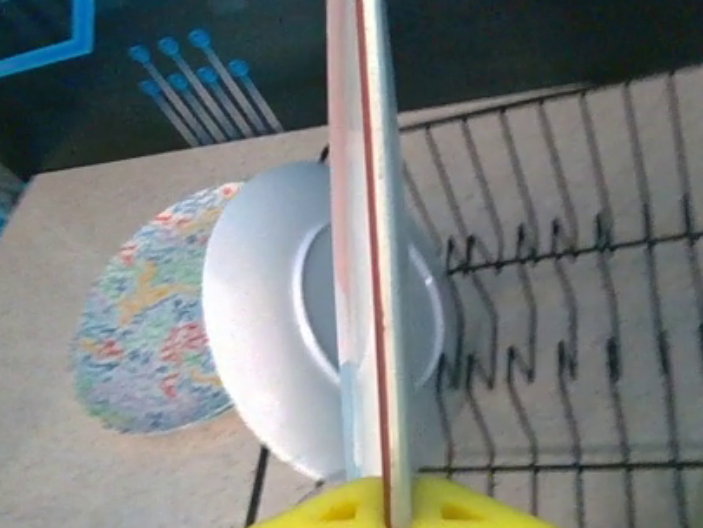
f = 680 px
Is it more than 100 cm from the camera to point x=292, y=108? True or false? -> False
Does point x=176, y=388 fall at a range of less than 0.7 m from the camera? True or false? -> True
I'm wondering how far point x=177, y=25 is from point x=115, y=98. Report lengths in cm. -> 14.5 cm
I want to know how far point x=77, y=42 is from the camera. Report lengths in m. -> 0.674 m
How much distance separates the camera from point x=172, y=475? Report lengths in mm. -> 520 mm
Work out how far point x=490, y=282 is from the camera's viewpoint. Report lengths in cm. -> 49.3 cm
